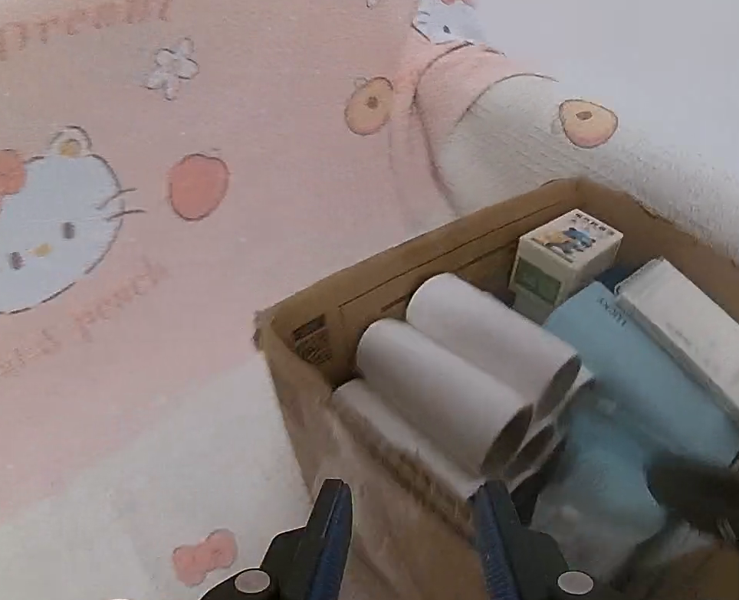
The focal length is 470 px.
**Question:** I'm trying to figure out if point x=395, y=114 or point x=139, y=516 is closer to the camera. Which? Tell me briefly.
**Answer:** Should be point x=139, y=516.

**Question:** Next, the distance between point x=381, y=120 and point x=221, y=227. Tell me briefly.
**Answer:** About 21.1 centimeters.

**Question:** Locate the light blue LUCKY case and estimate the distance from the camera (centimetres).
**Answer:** x=638, y=377, 24.2 centimeters

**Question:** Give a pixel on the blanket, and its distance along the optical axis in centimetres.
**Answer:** x=32, y=247, 35.2 centimeters

